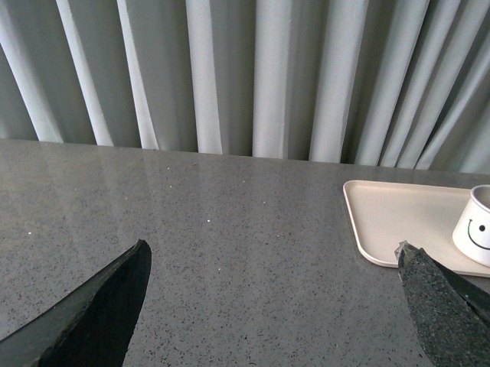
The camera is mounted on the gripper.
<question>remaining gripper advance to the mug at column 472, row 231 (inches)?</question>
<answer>Close to 9.9 in.</answer>
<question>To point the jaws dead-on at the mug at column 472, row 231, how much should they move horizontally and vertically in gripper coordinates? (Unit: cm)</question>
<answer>Shift 30.5 cm to the right and 19.0 cm down.</answer>
